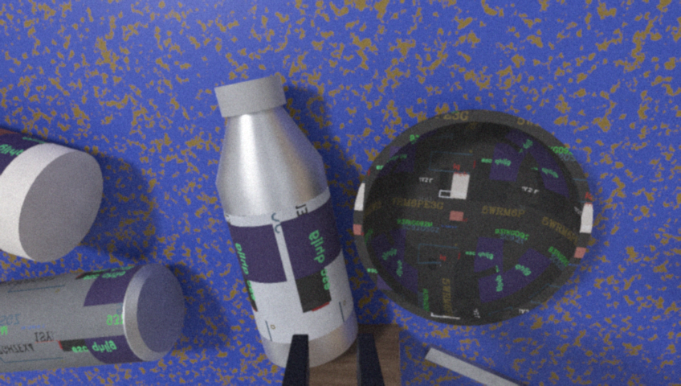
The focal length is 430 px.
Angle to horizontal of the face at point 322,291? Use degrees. about 42°
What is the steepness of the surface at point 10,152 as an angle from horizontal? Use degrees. about 66°
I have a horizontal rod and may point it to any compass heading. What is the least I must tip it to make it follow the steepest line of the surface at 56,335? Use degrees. about 13°
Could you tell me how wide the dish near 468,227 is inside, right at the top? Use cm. about 9.5 centimeters
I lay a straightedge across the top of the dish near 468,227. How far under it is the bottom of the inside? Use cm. about 3.1 centimeters
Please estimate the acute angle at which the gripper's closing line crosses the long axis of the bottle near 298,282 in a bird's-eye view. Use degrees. about 79°
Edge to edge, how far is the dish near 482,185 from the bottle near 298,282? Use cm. about 1.0 centimeters
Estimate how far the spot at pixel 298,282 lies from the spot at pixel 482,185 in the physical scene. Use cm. about 10.4 centimeters
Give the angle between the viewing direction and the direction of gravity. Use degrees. about 20°
